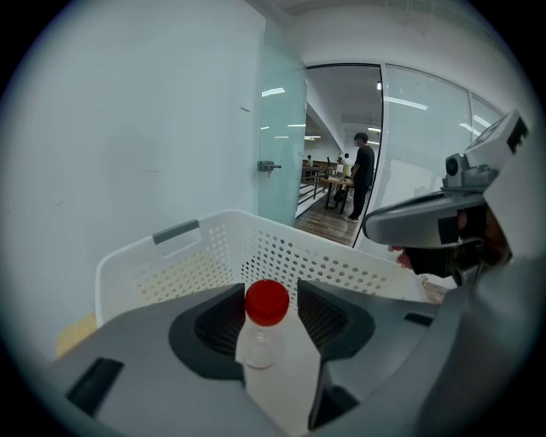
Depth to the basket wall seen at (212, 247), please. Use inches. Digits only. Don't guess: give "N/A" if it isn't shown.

9.8

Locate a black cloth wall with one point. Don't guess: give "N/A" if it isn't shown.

N/A

